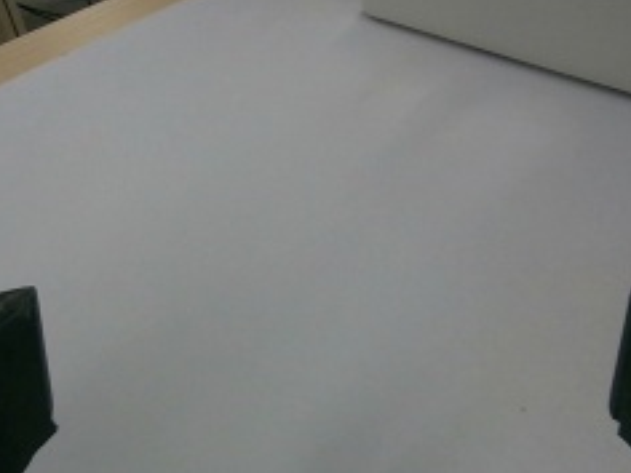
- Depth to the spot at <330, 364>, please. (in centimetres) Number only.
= 22.0
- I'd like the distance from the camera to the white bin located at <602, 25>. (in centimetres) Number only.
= 32.7
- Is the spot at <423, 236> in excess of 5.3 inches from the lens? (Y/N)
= Y
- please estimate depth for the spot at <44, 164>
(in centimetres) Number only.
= 30.9
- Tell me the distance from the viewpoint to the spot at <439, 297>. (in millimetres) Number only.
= 244
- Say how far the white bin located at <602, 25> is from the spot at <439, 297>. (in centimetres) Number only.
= 19.2
